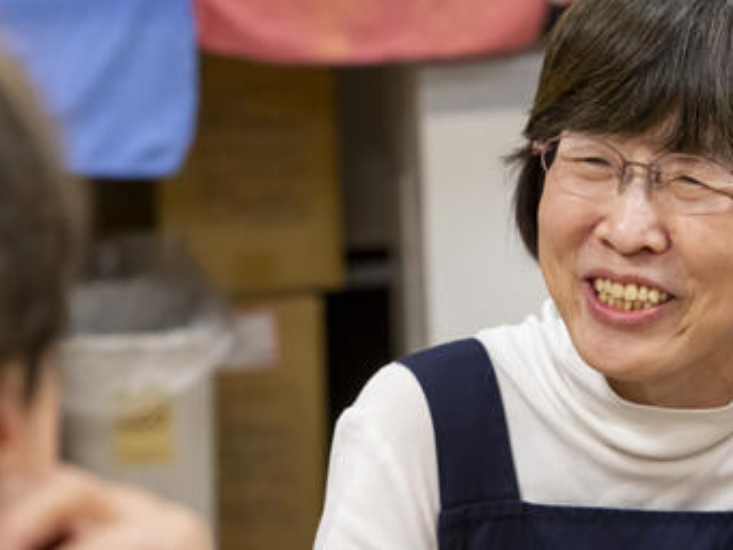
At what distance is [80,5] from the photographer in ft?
13.9

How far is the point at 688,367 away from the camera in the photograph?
2.43m

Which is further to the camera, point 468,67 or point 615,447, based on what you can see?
point 468,67

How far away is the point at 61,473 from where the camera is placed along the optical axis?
1270mm

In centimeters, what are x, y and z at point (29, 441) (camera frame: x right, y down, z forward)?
(-12, 6, 117)

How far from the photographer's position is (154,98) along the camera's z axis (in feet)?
14.2

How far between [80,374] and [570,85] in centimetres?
244

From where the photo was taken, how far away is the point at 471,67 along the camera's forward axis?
4.60m

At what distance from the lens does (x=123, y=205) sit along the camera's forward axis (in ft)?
18.4

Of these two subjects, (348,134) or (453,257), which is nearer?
(453,257)

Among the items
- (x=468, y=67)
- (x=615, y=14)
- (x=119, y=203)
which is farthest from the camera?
(x=119, y=203)

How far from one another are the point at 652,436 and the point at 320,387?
272 centimetres

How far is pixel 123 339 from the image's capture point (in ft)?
15.5

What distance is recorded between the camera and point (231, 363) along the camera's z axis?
5041 millimetres

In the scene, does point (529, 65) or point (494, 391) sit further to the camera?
point (529, 65)

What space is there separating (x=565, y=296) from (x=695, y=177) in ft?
0.49

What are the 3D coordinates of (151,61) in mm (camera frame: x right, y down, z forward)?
(-276, -275, 4302)

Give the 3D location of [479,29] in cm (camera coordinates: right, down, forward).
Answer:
(15, -33, 447)

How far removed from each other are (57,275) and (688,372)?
53.3 inches

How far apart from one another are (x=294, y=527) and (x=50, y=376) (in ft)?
13.2

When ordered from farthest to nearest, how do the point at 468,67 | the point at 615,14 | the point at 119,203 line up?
the point at 119,203
the point at 468,67
the point at 615,14

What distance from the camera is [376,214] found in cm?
599

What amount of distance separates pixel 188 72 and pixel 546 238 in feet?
6.43
